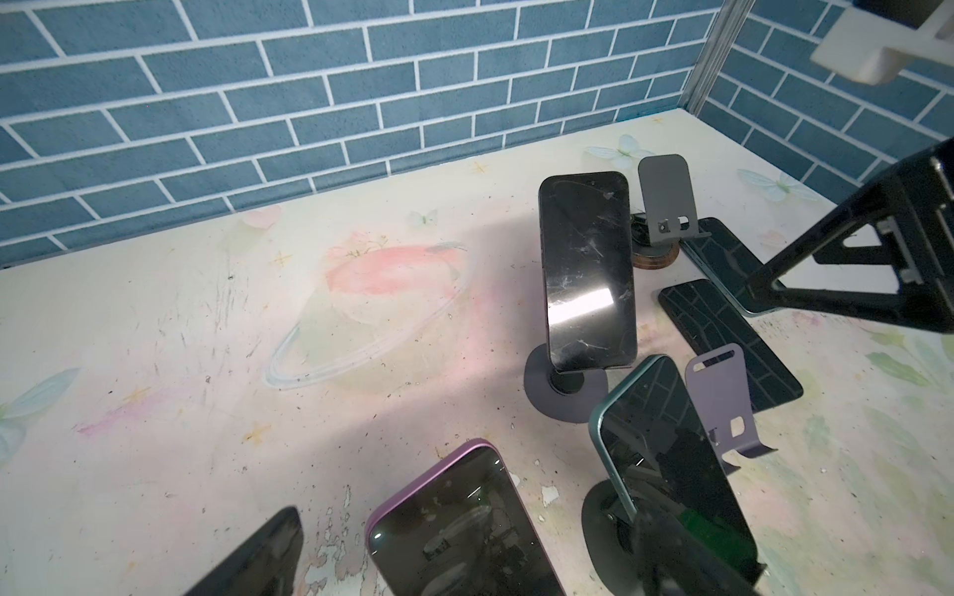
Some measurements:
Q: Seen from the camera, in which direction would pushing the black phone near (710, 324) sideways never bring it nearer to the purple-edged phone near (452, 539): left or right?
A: right
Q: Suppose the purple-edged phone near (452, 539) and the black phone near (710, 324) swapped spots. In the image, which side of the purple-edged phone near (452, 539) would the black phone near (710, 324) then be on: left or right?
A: left
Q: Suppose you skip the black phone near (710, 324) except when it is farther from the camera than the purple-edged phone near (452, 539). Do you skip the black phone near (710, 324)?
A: no
